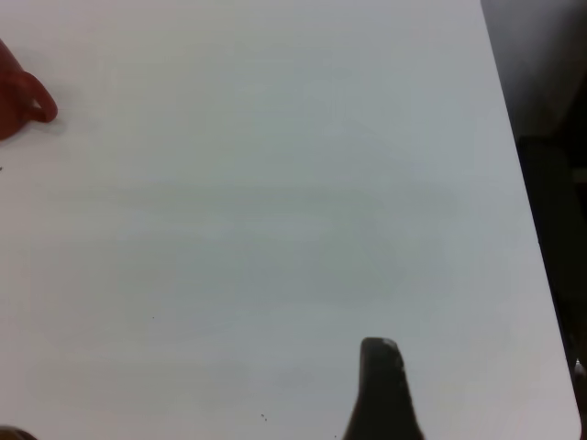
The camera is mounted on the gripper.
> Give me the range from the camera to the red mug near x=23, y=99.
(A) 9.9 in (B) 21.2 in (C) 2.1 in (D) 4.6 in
B
